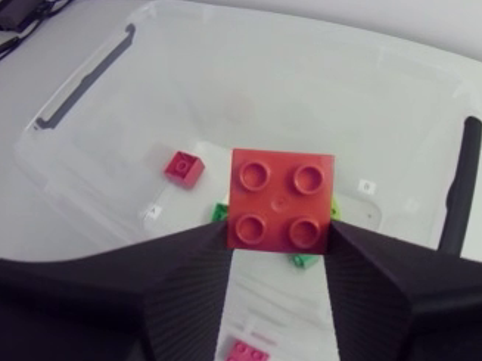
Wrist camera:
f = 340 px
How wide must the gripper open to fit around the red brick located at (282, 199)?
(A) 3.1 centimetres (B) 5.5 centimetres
A
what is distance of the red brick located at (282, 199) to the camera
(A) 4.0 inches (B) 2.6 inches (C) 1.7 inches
A
